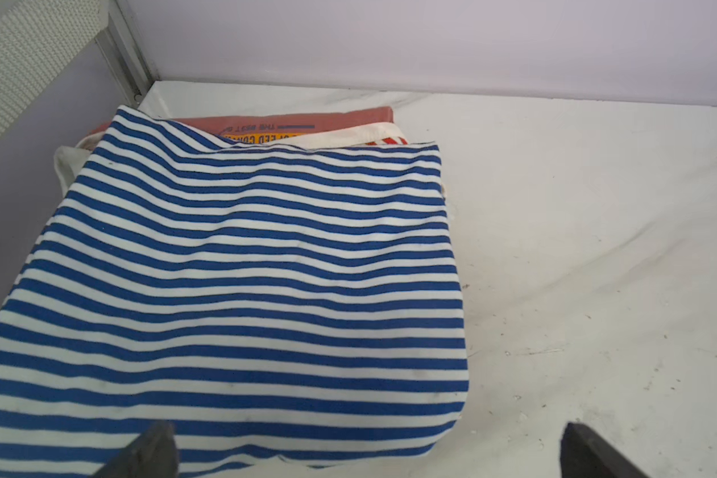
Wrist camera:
The width across the striped cloth works out to twenty centimetres.
The range from the camera to the striped cloth is nineteen centimetres.
